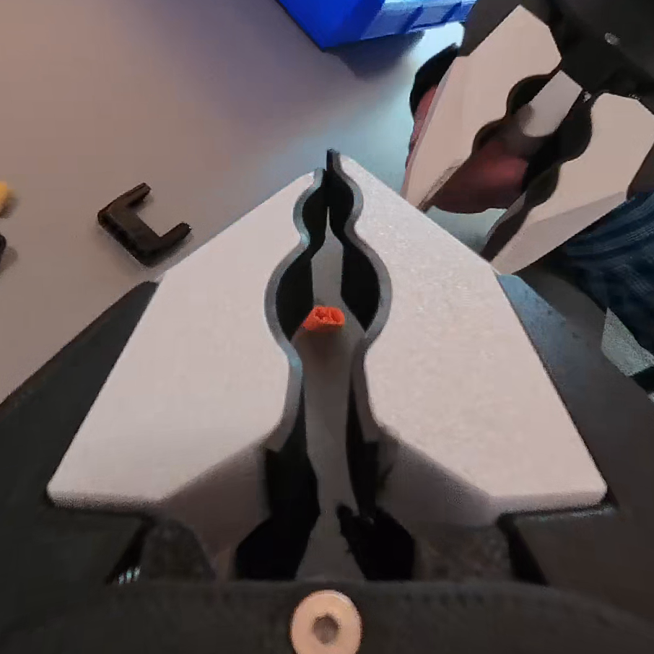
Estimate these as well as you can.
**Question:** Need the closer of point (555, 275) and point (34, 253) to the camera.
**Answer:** point (34, 253)

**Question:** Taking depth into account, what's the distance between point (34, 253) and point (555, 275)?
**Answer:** roughly 0.31 meters

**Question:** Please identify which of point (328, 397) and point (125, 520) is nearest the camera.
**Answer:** Looks like point (125, 520).

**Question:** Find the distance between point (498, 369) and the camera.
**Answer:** It's 0.08 meters away.

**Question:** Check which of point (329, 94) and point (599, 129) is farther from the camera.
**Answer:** Point (329, 94) lies farther out.

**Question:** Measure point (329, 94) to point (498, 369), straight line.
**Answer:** It's about 0.28 meters.

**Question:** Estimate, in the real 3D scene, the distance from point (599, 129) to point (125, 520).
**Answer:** Close to 0.18 meters.

